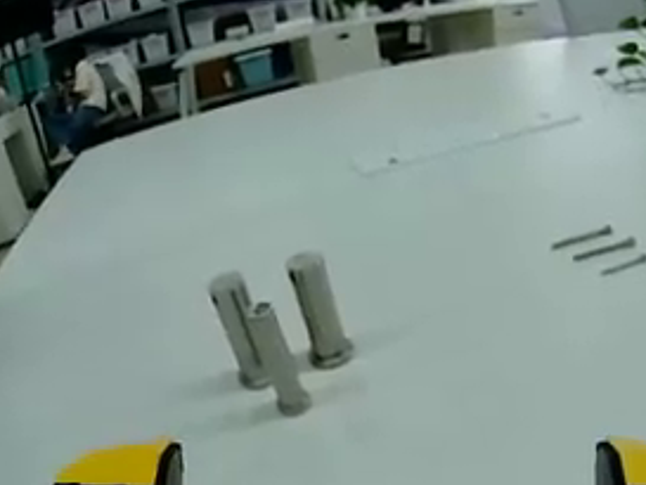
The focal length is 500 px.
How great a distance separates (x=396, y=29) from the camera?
152.12 inches

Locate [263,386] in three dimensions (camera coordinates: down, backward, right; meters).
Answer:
(0.081, -0.273, -0.034)

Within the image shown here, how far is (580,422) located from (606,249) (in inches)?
6.25

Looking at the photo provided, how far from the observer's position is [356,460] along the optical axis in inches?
8.51

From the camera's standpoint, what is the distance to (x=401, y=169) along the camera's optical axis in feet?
1.709

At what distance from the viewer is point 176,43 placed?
4682mm

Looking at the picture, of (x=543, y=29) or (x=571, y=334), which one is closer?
(x=571, y=334)

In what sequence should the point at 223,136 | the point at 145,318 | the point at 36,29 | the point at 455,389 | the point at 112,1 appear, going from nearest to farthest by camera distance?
the point at 455,389
the point at 145,318
the point at 223,136
the point at 36,29
the point at 112,1

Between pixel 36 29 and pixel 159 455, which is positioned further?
pixel 36 29

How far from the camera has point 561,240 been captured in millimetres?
336

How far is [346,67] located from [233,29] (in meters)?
2.483

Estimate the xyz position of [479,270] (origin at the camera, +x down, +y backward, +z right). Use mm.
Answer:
(20, -328, 105)

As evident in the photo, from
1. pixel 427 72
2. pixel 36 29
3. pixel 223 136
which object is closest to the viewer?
pixel 223 136

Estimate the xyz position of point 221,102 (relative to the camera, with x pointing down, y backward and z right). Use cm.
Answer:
(-134.6, -469.8, -100.8)

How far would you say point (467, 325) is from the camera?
0.281 meters

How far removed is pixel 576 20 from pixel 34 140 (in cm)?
368.6

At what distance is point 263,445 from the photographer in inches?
9.24

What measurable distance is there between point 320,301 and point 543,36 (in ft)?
11.801

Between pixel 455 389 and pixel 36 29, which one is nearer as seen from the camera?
pixel 455 389

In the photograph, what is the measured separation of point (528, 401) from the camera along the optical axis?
0.221m

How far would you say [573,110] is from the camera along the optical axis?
594 millimetres

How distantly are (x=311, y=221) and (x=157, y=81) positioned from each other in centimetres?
501.7

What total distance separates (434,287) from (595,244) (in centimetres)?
12.4
